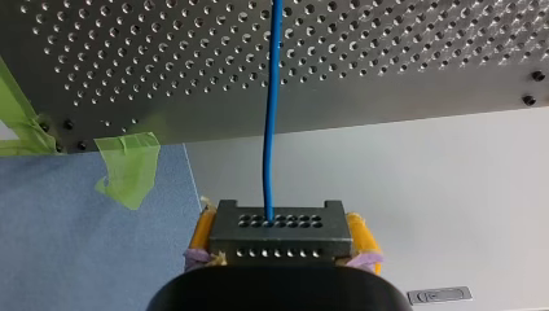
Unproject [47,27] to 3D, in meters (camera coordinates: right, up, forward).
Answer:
(-0.210, 0.127, 0.358)

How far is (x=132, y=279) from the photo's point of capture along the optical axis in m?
0.63

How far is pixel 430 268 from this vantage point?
781mm

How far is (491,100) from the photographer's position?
42.3cm

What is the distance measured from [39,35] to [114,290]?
0.43m

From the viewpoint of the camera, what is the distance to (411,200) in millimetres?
699

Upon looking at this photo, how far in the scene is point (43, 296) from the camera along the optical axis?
624 millimetres

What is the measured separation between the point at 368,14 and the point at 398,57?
5.6 centimetres

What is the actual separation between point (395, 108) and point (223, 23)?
20.3cm

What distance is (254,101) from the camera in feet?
1.37

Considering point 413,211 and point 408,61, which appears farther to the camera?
point 413,211

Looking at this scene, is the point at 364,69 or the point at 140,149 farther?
the point at 140,149

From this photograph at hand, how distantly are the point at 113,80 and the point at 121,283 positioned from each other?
373 mm

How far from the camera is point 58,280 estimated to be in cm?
61.6

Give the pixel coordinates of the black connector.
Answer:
(280, 227)

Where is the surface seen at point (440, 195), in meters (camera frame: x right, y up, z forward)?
(0.291, -0.050, 0.690)

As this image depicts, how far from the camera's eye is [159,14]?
0.35 m

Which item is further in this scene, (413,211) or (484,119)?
(413,211)
